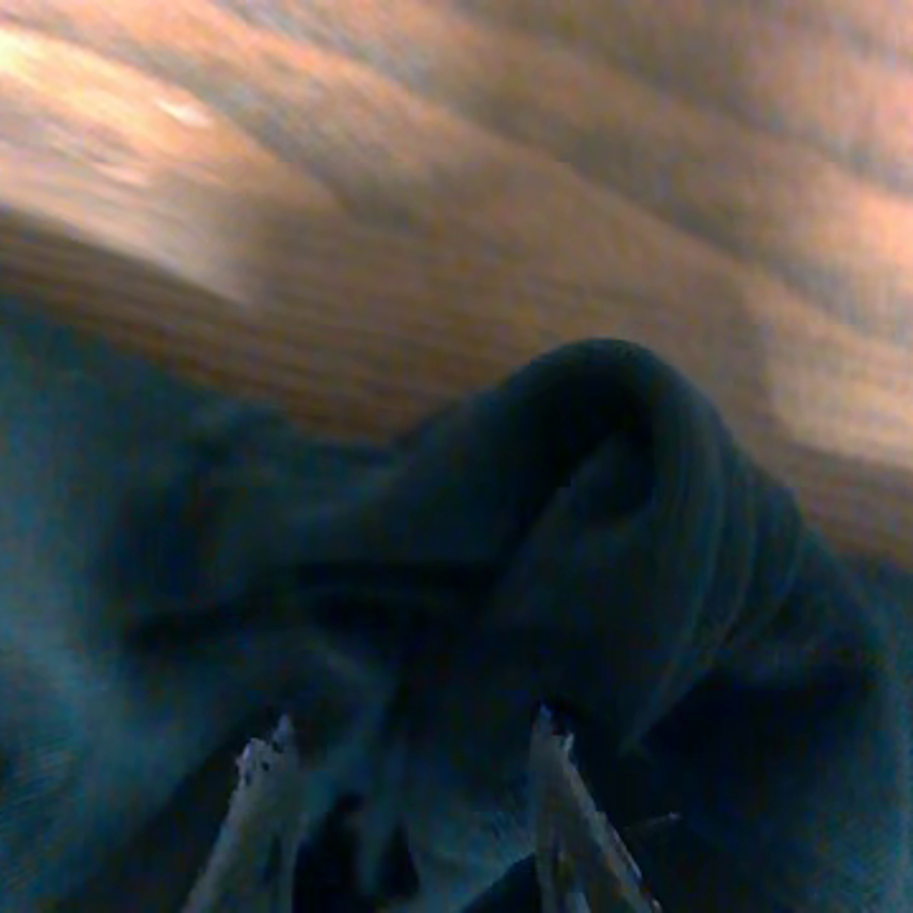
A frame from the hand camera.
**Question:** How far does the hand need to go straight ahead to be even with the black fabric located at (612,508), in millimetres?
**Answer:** 28 millimetres.

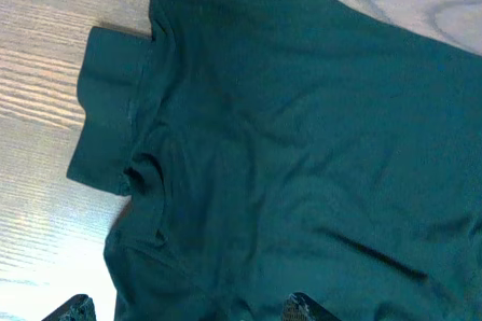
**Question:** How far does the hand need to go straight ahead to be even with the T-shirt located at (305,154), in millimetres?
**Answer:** 352 millimetres.

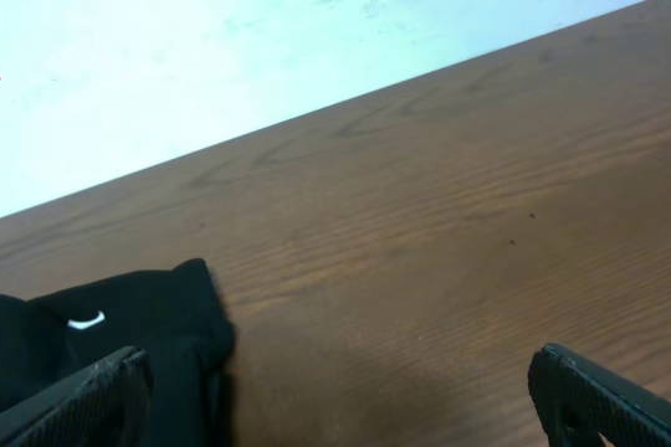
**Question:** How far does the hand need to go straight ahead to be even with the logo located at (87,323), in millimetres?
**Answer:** 170 millimetres.

